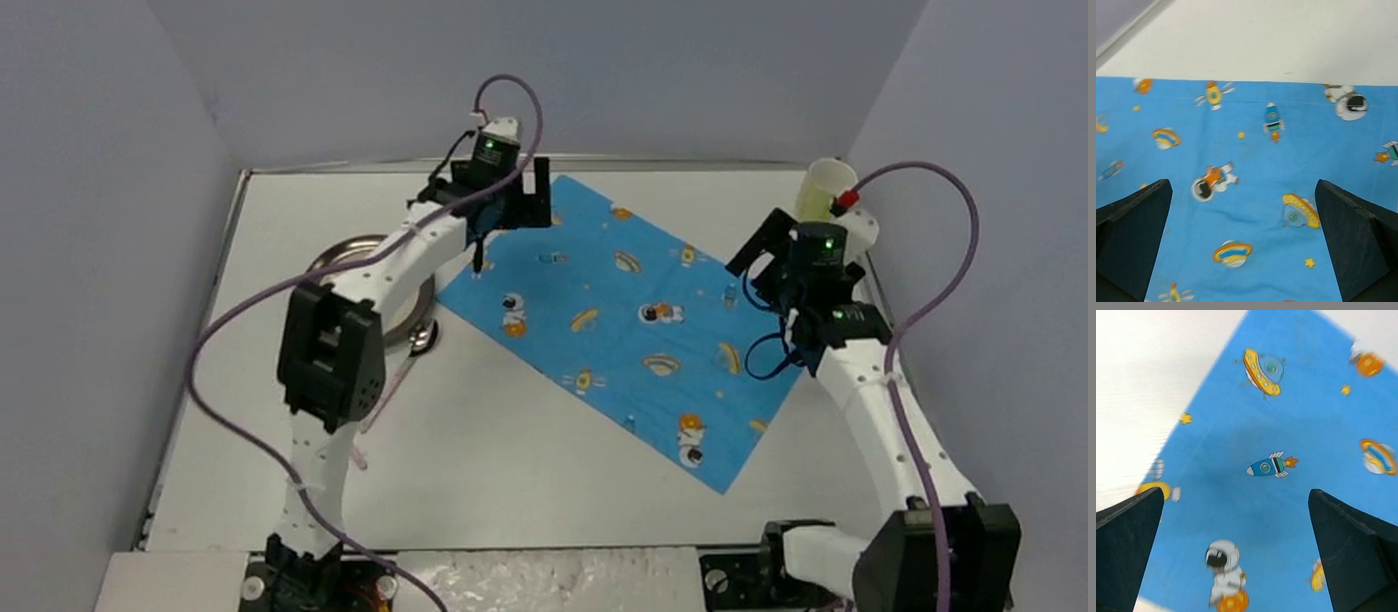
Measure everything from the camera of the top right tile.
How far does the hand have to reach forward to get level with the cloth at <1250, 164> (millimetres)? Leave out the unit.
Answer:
129
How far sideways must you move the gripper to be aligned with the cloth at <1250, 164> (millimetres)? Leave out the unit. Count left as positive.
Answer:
-11
